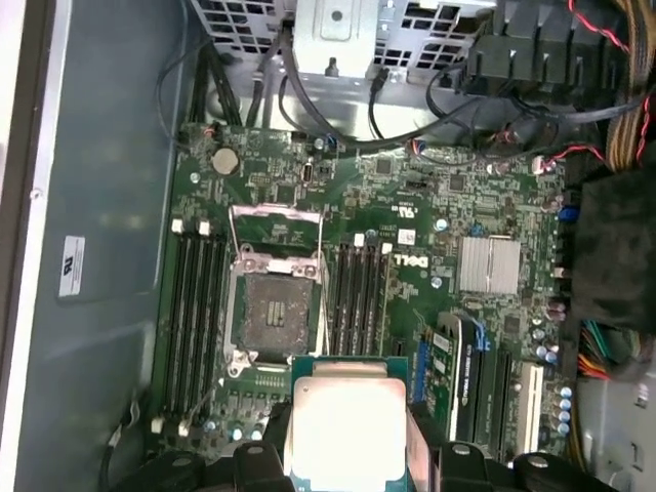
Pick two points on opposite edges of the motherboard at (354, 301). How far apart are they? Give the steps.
Physical size ≈ 30.5 cm
Endpoints: (162, 287), (560, 317)
Apparent size = √((560 − 162)² + (317 − 287)²) = 399 px
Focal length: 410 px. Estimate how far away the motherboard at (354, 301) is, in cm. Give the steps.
Distance from the camera = focal length × physical size / apparent size = 410 × 30.5 / 399 = 31.3 cm
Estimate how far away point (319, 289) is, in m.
0.312
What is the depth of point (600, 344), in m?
0.275
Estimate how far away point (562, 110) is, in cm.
27.4
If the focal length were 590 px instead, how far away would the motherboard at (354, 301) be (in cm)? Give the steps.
Distance from the camera = focal length × physical size / apparent size = 590 × 30.5 / 399 = 45.1 cm
